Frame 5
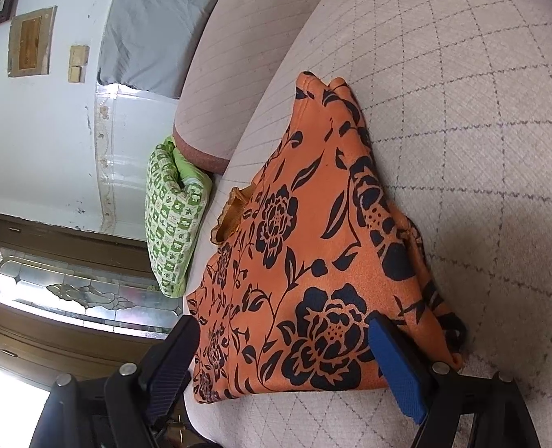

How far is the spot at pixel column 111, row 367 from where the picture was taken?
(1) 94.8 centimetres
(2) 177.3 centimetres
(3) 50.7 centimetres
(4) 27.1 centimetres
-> 1
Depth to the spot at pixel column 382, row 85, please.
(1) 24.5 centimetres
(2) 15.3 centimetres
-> 2
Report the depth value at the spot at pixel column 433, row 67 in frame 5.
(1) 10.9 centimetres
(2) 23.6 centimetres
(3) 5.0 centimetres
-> 1
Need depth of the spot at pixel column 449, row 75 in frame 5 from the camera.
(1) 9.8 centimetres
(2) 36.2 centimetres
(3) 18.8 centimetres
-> 1
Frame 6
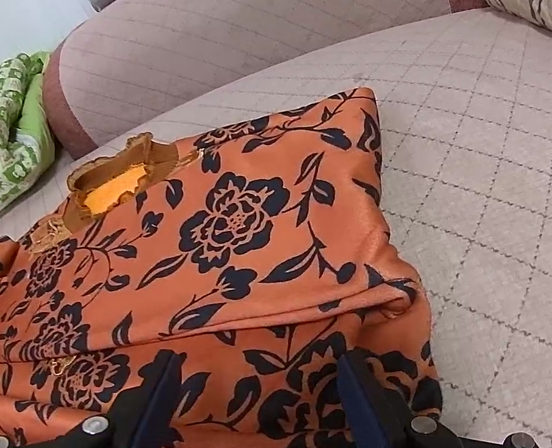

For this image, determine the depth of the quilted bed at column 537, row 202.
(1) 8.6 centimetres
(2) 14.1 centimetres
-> 2
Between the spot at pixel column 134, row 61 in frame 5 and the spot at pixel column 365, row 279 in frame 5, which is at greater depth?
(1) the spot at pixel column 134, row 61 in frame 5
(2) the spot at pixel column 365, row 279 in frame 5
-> 1
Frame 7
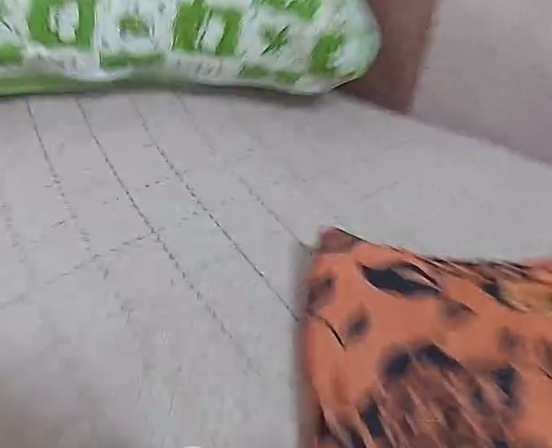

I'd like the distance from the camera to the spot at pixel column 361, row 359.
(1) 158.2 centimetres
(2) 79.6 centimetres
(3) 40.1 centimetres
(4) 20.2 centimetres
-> 4
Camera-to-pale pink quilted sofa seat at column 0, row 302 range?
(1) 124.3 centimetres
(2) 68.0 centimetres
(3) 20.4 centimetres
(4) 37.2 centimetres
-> 3
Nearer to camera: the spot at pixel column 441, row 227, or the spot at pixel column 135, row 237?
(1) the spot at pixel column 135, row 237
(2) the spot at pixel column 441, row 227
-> 1
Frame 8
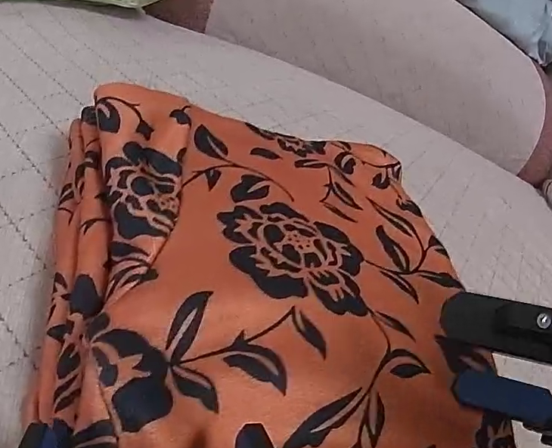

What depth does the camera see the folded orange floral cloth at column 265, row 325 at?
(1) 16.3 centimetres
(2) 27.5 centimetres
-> 1
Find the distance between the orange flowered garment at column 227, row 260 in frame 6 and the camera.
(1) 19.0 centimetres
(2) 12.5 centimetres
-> 1
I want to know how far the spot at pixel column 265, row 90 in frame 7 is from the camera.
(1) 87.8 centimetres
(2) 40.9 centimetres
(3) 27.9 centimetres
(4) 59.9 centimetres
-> 2
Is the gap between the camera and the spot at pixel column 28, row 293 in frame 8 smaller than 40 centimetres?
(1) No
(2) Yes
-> 2
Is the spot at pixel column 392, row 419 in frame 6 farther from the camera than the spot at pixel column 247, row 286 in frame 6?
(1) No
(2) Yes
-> 1
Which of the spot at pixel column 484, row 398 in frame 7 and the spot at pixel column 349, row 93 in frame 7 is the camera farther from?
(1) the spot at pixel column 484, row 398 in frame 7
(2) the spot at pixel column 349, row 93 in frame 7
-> 2
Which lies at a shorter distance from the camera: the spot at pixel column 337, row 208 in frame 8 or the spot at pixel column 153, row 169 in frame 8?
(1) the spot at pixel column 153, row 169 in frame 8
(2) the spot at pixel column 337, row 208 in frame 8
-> 1
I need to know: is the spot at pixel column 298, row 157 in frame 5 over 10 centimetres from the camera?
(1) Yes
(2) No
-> 1
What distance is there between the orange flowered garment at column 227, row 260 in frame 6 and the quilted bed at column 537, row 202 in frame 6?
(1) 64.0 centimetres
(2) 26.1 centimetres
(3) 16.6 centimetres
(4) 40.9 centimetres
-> 3
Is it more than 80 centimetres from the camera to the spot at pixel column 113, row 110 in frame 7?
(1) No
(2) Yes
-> 1
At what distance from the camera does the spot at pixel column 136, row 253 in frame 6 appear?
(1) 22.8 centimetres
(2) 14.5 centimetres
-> 1
